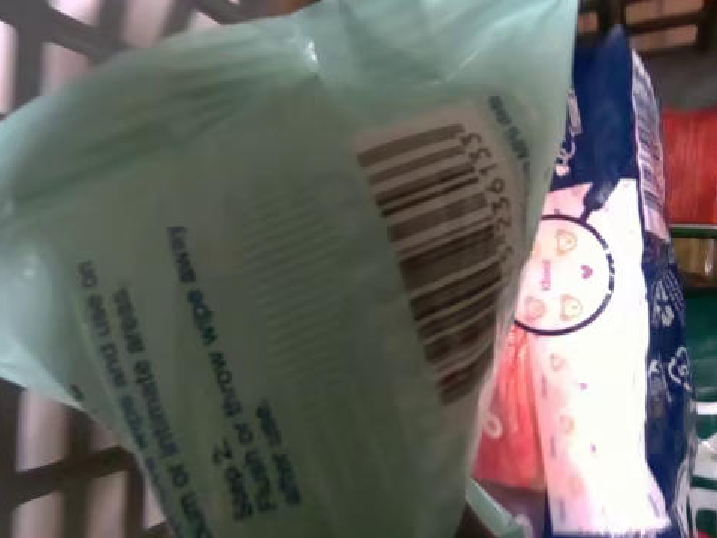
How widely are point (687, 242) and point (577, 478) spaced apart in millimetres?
134

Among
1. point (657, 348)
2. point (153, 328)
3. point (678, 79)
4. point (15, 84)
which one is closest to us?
point (153, 328)

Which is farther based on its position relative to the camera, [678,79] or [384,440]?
[678,79]

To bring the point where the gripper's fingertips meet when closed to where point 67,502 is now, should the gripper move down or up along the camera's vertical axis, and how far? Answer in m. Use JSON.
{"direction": "down", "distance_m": 0.047}

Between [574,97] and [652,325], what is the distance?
0.181 ft

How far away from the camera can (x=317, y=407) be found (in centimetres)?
5.4

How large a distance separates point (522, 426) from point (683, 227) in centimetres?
13.6

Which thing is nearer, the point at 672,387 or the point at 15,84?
the point at 672,387

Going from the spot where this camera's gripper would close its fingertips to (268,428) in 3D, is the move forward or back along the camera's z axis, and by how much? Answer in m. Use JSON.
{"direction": "back", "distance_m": 0.042}

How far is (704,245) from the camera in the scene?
190mm

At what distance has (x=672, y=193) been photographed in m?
0.197

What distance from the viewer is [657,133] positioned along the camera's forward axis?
0.426ft

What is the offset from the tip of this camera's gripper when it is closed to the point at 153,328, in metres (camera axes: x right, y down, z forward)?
(-0.019, -0.027, -0.042)

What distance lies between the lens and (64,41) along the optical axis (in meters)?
0.157

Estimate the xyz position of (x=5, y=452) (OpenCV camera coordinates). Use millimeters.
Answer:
(-111, 57, 147)

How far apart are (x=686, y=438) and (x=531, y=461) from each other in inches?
1.48

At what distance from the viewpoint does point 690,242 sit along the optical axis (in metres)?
0.192

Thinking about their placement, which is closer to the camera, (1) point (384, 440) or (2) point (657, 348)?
(1) point (384, 440)

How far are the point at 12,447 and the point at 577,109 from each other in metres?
0.190

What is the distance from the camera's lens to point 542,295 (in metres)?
0.111

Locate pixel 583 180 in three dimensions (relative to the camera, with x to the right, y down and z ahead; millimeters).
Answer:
(52, -20, 113)

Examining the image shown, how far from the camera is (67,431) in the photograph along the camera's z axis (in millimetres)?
162

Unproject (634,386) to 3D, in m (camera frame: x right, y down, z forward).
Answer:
(0.058, 0.025, 0.103)

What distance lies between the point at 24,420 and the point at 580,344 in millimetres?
165

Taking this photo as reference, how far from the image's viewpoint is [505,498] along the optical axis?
110mm

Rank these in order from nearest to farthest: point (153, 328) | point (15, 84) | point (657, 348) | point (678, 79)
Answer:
point (153, 328) → point (657, 348) → point (15, 84) → point (678, 79)

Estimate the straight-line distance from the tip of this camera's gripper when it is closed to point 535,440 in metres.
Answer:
0.044
